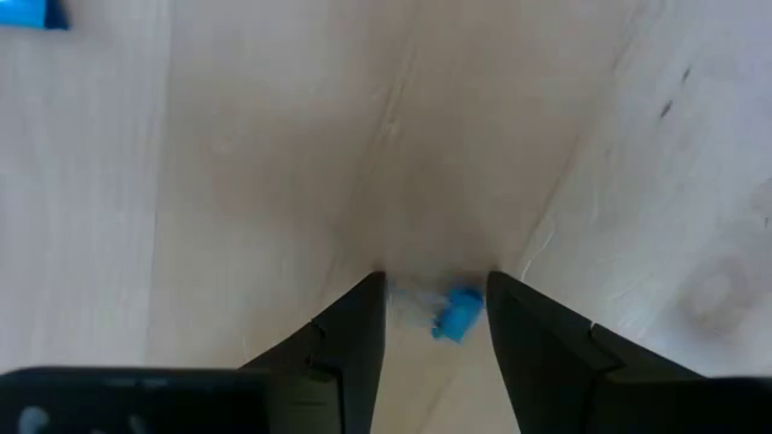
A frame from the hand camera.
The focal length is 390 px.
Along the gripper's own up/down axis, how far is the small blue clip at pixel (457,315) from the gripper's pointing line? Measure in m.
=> down: 0.01
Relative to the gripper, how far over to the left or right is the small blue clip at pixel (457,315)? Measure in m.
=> right: 0.01
